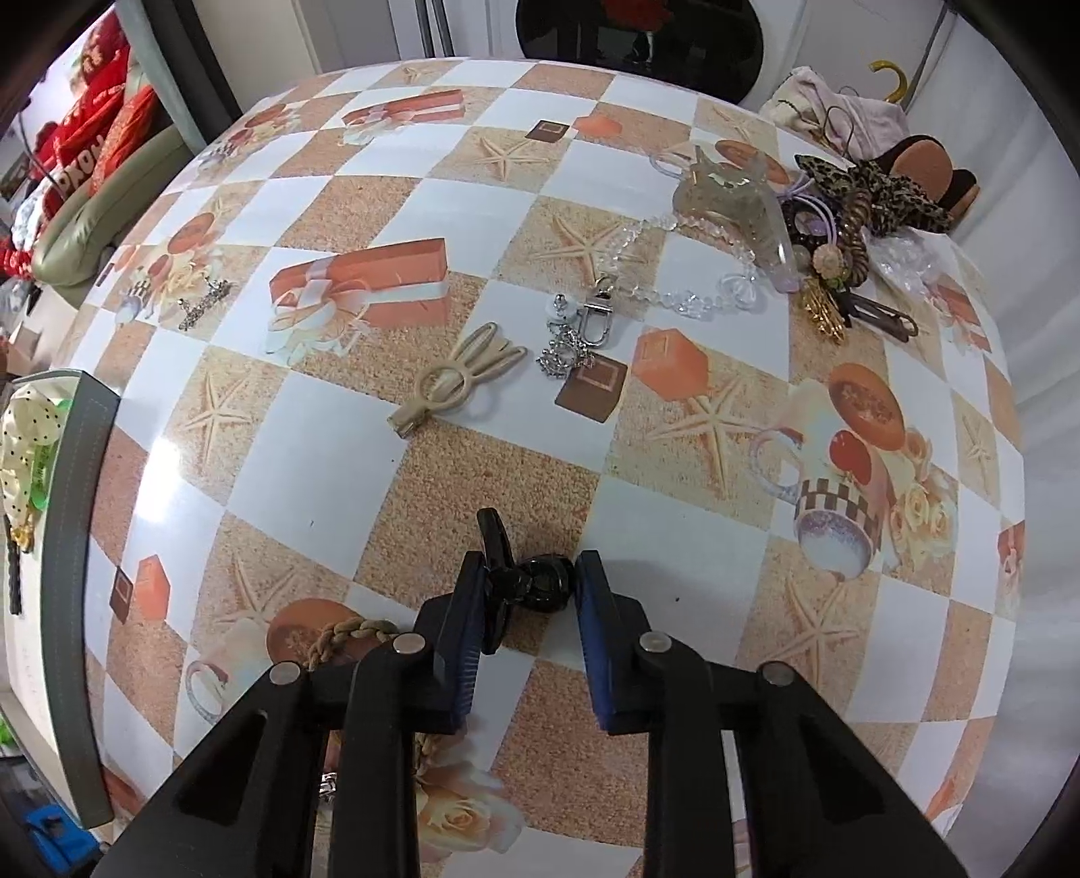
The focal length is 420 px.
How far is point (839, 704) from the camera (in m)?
0.11
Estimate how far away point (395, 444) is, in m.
0.14
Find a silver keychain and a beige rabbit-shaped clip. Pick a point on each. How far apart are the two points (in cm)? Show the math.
Silver keychain: at (581, 331), depth ~ 15.3 cm
Beige rabbit-shaped clip: at (460, 385), depth ~ 14.7 cm
Difference across the image ~ 5.0 cm
Depth difference = 15.3 - 14.7 = 0.6 cm
Straight-line distance = sqrt(difference across the image**2 + depth difference**2) = sqrt(5.0**2 + 0.6**2) = 5.0 cm
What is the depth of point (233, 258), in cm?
17.5
